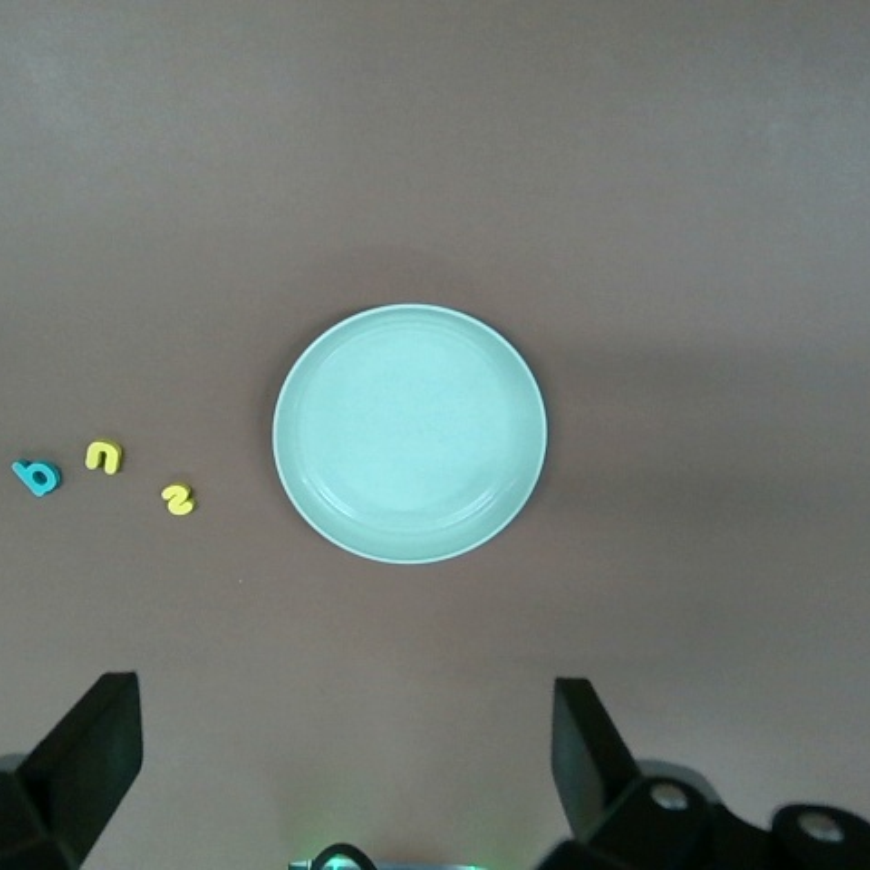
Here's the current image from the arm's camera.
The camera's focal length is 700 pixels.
Operator: How far away along the pointing direction is the blue plate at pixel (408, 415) from the gripper fingertips? I need it in centimetres. Use a full sentence.
Robot: In the pointing direction, the distance still to close between the jaws and the blue plate is 36.7 centimeters.
Operator: teleop check: sideways distance from claw to the blue plate? I need it in centimetres. Use a full sentence.
Robot: I need to move sideways to line up with the blue plate, and the move is 2.1 centimeters right.
Operator: In the eye-in-hand camera, how far vertically is the blue plate from the gripper's approach line? I need it in centimetres. Use a full sentence.
Robot: In the wrist camera image, the vertical offset of the blue plate from the gripper's pointing line is 3.4 centimeters up.
